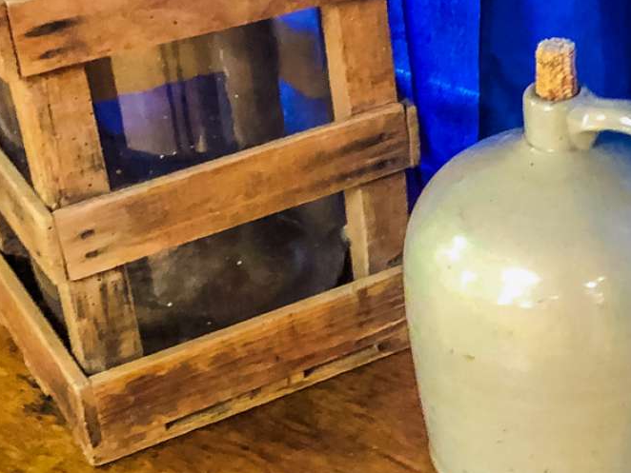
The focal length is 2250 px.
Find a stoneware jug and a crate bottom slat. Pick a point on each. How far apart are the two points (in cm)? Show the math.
Stoneware jug: pixel (565, 310), depth ≈ 124.3 cm
Crate bottom slat: pixel (197, 362), depth ≈ 138.2 cm
Gap in the image plane ≈ 23.3 cm
Depth gap = 138.2 - 124.3 = 13.9 cm
Straight-line distance = sqrt(gap in the image plane^2 + depth gap^2) = sqrt(23.3^2 + 13.9^2) = 27.1 cm
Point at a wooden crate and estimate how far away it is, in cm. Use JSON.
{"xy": [52, 24], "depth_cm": 125.9}
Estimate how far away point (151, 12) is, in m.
1.290
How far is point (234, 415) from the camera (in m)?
1.427
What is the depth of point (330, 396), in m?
1.450
